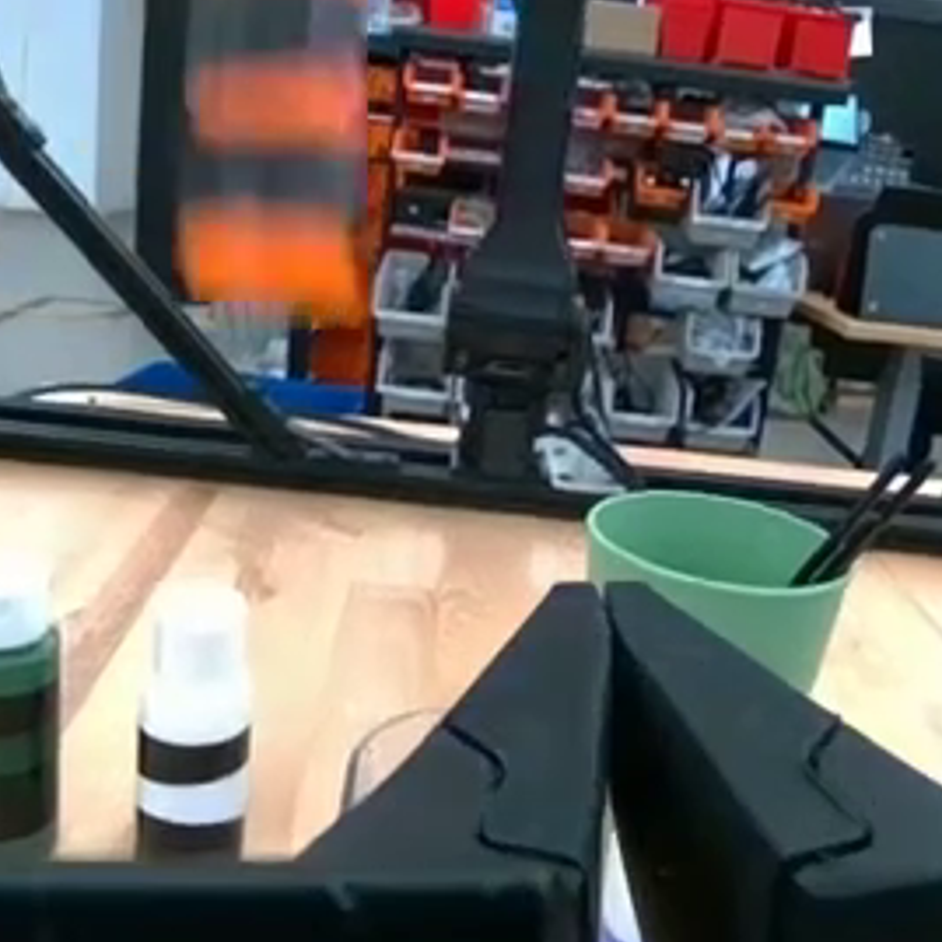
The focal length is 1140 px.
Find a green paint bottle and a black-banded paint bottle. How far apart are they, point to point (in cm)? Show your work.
Green paint bottle: at (1, 653), depth ≈ 33.6 cm
Black-banded paint bottle: at (194, 712), depth ≈ 32.6 cm
Difference in the image plane ≈ 6.1 cm
Depth difference = 33.6 − 32.6 = 1.0 cm
Straight-line distance = √(difference in the image plane² + depth difference²) = √(6.1² + 1.0²) = 6.2 cm
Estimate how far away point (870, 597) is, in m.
0.652
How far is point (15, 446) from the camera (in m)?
0.706
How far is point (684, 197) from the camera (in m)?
2.182
